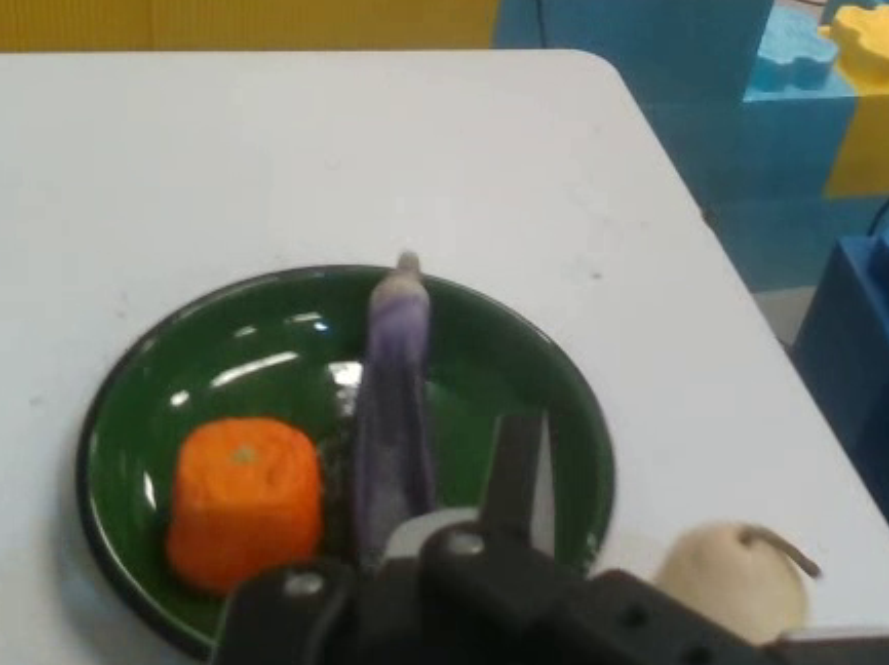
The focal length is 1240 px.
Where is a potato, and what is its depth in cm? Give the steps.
Pixel: (725, 577)
Edges: (678, 539), (808, 614)
Apparent size = √((808 − 678)² + (614 − 539)²) = 150 px
Physical size ≈ 5.6 cm
Depth = focal length × physical size / apparent size = 1240 × 5.6 / 150 = 46.3 cm
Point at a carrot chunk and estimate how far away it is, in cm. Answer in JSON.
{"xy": [243, 497], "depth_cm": 48.4}
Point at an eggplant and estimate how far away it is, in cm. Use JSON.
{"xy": [397, 395], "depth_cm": 55.5}
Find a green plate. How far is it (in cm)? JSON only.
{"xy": [298, 321], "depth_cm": 60.7}
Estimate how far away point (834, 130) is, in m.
1.434
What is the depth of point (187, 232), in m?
0.662
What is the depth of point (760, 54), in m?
1.366
